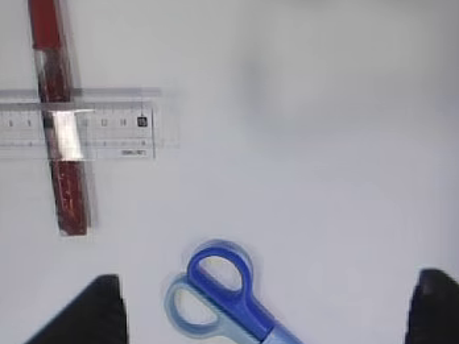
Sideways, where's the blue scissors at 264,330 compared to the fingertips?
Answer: right by 0.3 cm
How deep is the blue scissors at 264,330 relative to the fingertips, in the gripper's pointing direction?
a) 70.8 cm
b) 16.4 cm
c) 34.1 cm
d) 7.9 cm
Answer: b)
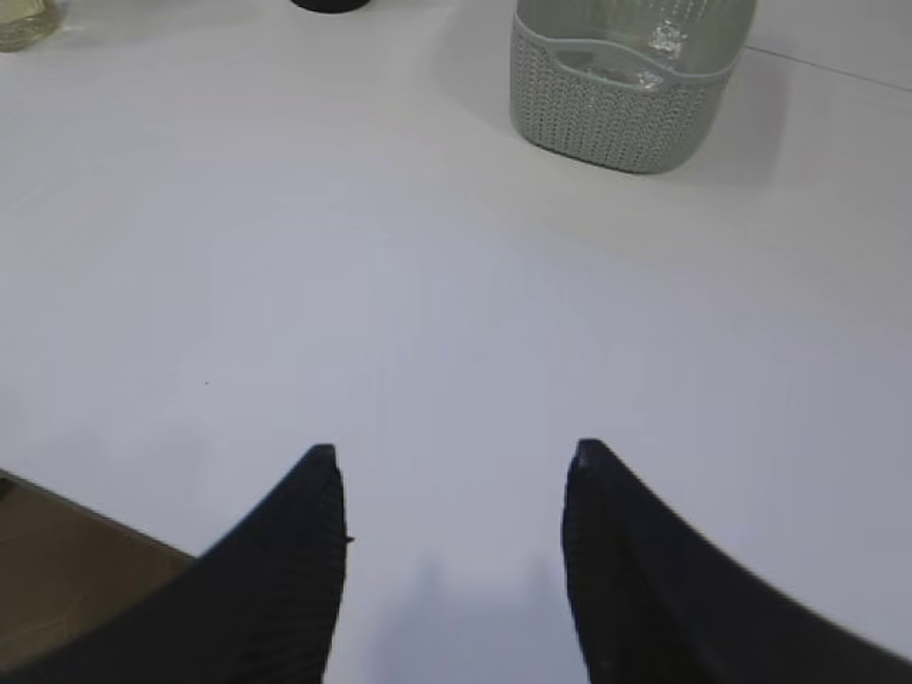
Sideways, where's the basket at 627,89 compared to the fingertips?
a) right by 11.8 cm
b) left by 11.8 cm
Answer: a)
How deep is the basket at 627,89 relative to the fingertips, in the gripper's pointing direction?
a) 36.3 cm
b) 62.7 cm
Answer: a)
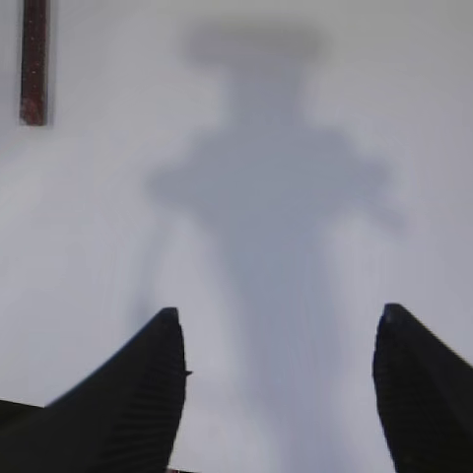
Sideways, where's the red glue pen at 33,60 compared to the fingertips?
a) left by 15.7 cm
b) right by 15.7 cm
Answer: a)
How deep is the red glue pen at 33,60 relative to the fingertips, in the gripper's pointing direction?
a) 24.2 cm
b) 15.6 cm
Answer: a)
